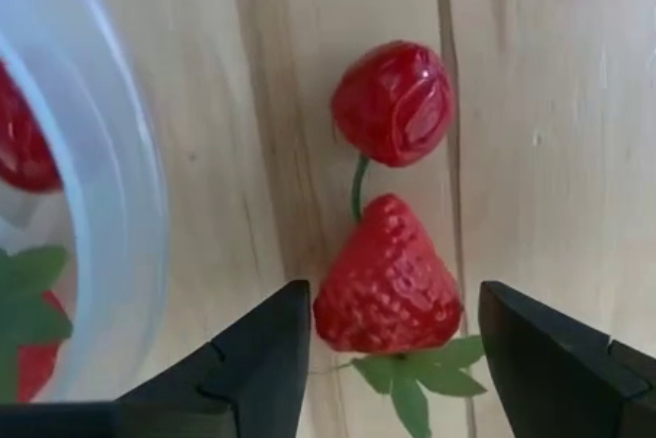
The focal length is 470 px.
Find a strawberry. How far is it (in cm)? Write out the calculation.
Pixel: (388, 309)
Edge pixels: (339, 257), (457, 327)
Span in the image = sqrt((457 - 339)^2 + (327 - 257)^2) = 137 px
Real span: about 2.9 cm
Depth = focal length * real span / span in the image = 470 * 2.9 / 137 = 9.9 cm
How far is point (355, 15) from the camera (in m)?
0.106
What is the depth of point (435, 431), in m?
0.139
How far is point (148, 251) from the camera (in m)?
0.113
